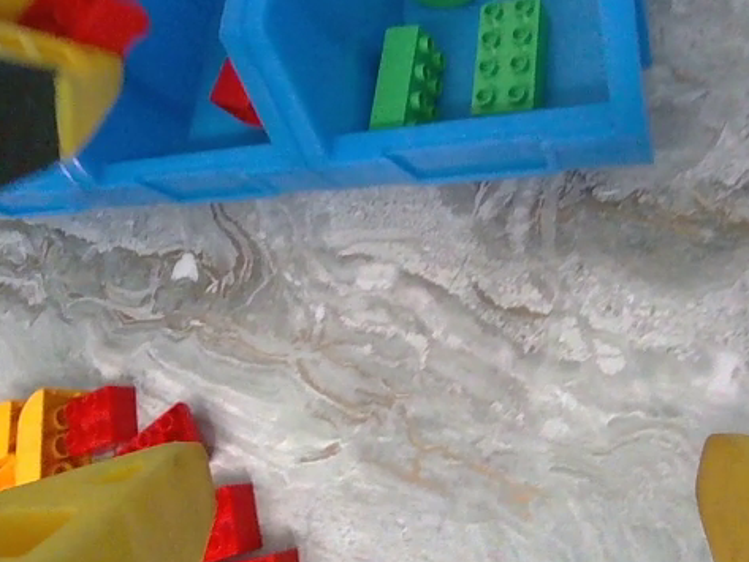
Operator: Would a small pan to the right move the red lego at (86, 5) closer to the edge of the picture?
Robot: Yes.
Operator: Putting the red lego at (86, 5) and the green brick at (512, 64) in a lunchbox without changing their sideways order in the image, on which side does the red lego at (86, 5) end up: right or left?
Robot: Left.
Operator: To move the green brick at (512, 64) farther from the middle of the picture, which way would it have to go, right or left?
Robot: Right.
